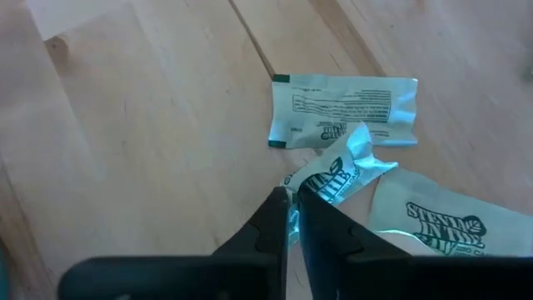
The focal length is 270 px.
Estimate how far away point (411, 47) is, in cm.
12.1
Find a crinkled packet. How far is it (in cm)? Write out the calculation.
Position in the image: (322, 102)
Edge pixels: (273, 111), (415, 111)
Span in the image = 415 - 273 = 142 px
True span ≈ 6.0 cm
Depth = focal length * true span / span in the image = 270 * 6.0 / 142 = 11.4 cm
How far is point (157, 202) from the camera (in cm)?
10.9
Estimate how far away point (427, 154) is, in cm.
11.2
